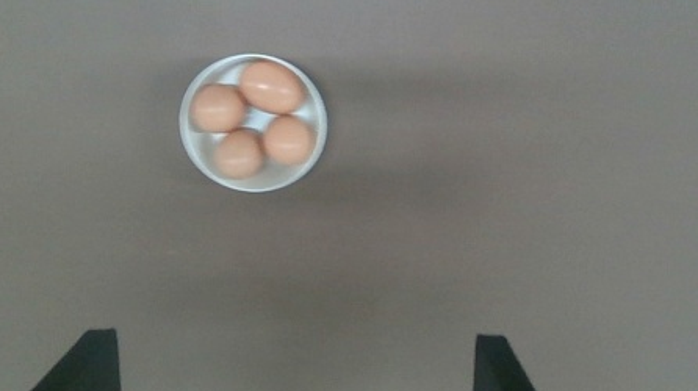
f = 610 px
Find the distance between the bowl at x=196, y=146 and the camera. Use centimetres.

Close to 51.8 centimetres.

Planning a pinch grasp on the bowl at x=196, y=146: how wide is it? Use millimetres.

It's about 125 millimetres across.

